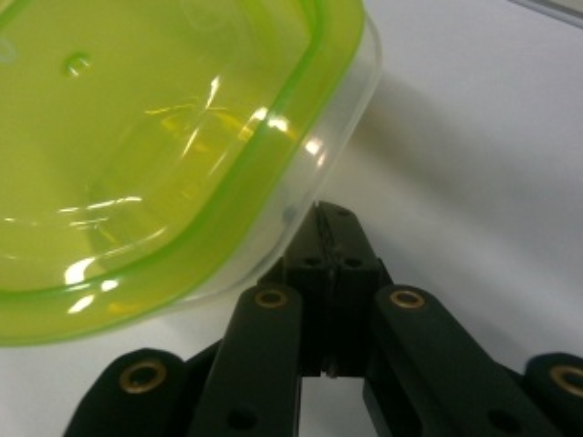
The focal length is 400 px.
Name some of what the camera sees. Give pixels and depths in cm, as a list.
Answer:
- lime-green lid [101, 155]: 13.9 cm

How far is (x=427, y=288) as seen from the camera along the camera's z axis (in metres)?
0.108

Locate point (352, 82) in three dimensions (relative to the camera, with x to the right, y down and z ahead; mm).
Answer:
(20, -45, 132)

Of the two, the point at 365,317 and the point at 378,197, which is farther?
the point at 378,197

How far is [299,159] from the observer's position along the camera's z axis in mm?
121

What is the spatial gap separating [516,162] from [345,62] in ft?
0.204

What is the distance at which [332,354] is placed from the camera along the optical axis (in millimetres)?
80

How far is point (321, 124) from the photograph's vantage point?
4.99 inches

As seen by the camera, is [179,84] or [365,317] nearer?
[365,317]

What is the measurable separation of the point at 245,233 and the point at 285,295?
4.1 cm

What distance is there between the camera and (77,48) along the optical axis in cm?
16.7

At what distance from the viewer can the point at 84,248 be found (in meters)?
0.117

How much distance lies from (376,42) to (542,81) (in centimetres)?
5.4

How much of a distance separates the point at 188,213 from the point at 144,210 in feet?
0.051

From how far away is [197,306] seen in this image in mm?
99

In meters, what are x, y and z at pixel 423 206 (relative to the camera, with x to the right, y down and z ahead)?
(0.038, -0.003, 0.117)

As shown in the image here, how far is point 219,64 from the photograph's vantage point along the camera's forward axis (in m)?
0.151

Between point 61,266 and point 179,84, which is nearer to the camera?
point 61,266
